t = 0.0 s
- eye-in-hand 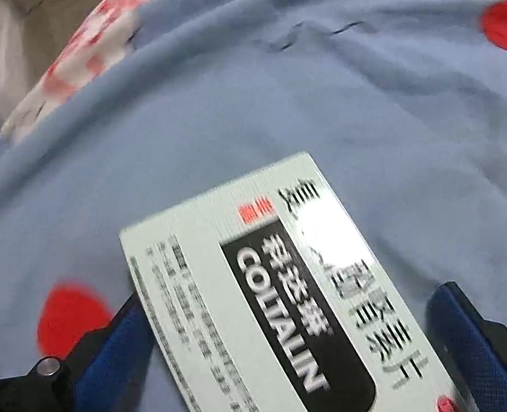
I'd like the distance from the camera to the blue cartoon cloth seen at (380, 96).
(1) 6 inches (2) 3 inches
1
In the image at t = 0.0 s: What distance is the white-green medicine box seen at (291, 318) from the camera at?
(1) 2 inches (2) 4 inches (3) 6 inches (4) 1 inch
2
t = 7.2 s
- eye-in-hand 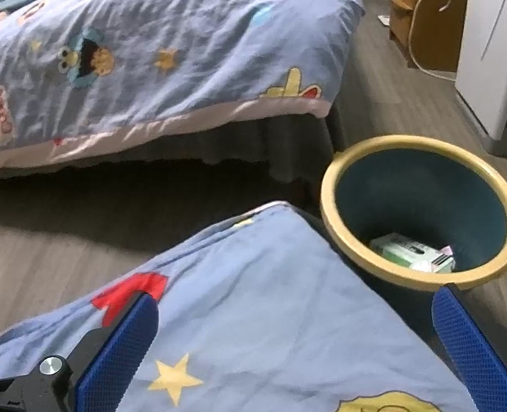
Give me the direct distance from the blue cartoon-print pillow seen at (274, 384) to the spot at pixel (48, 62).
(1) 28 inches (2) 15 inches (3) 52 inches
1
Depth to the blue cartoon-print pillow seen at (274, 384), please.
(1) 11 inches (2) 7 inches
1
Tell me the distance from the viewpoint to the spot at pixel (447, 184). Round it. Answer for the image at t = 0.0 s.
5 inches
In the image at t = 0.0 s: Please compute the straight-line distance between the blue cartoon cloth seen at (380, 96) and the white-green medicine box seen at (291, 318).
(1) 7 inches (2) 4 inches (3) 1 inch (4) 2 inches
2
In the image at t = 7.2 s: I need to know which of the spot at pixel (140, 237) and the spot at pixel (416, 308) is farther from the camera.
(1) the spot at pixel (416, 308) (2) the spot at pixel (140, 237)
2
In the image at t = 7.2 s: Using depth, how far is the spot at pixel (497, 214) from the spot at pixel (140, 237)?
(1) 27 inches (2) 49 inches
1
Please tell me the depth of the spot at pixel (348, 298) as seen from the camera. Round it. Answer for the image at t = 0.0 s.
4 inches
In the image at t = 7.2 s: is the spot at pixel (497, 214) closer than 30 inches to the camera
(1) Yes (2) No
1
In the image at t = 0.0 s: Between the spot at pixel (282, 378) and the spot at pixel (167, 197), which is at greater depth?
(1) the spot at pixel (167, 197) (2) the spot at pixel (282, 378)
1
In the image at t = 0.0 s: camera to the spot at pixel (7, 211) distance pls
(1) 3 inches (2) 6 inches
2
